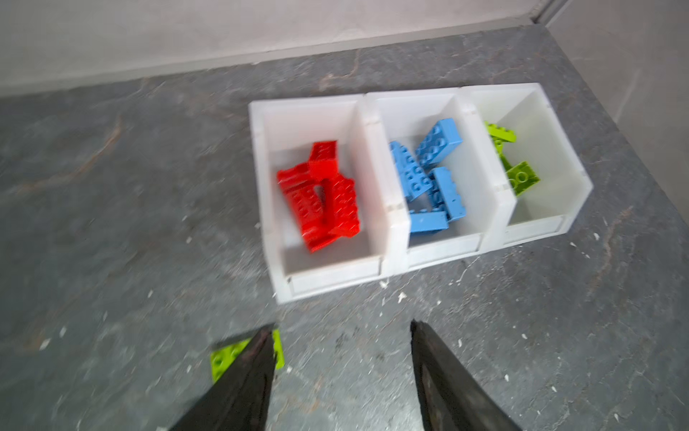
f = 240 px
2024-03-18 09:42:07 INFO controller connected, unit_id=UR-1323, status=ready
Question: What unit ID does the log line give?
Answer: UR-1323

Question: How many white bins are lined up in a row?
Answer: There are three white bins in the row.

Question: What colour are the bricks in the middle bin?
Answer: Blue

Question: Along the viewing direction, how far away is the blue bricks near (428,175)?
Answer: 316 mm

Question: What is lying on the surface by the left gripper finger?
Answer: A green toy brick

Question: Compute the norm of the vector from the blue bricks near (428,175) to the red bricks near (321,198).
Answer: 144 mm

